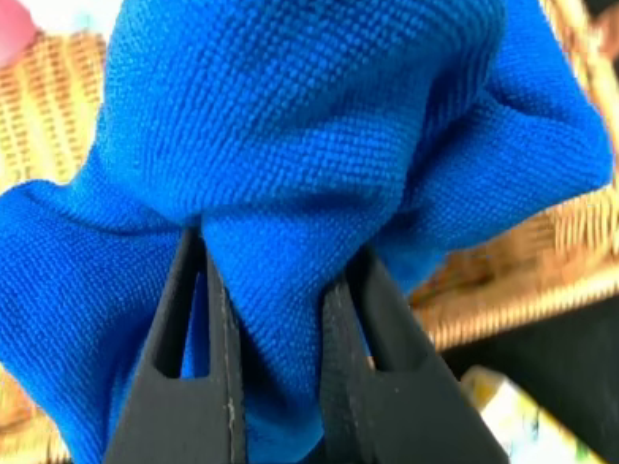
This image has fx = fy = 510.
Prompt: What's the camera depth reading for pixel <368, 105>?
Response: 3.6 inches

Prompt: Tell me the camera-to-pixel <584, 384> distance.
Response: 11.2 inches

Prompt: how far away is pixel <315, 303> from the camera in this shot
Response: 4.0 inches

